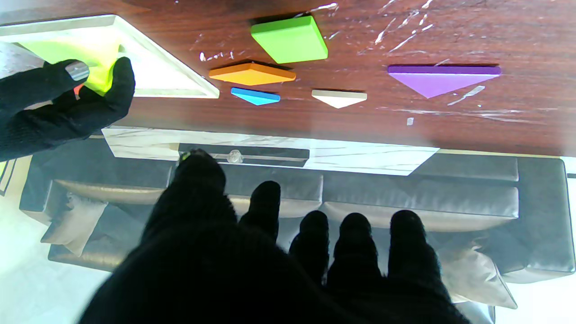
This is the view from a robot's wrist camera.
Can you tell me if the green square near (289, 37) is too wide for a gripper that opens to 100 millimeters?
=> No
with the green square near (289, 37) as reference, is the blue triangle near (258, 98) up or down in the image
=> down
Toward the blue triangle near (258, 98): does the green square near (289, 37) go closer to the camera or farther from the camera?
=> farther
Horizontally in the photo, is the path from the blue triangle near (258, 98) to the purple triangle near (433, 80) to the right or to the left?
=> right
Keeping the purple triangle near (433, 80) where it is, which way must the green square near (289, 37) be moved to reach it, right or left?
=> right
